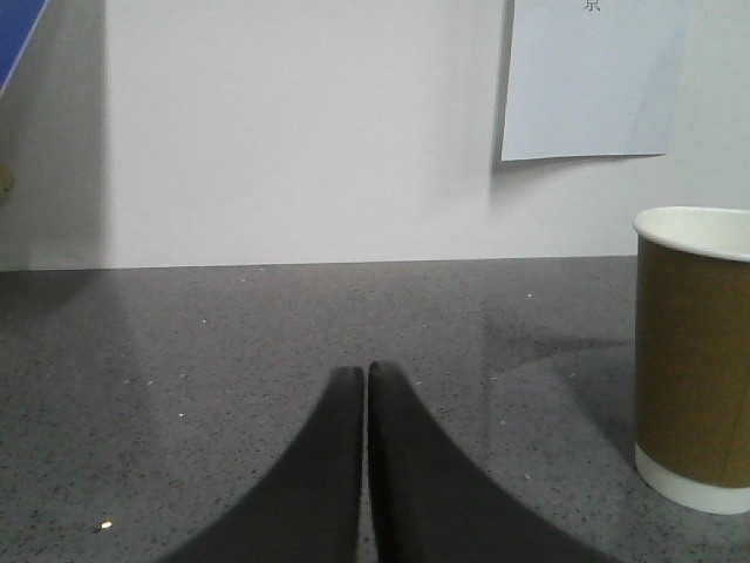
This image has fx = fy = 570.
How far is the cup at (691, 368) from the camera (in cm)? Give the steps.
Physical size ≈ 15.2 cm
Endpoints: (691, 208), (691, 509)
Apparent size = 509 − 208 = 301 px
Distance = focal length × physical size / apparent size = 570 × 15.2 / 301 = 28.8 cm
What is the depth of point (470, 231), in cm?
65.9
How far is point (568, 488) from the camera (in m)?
0.292
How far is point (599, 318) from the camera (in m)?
0.492
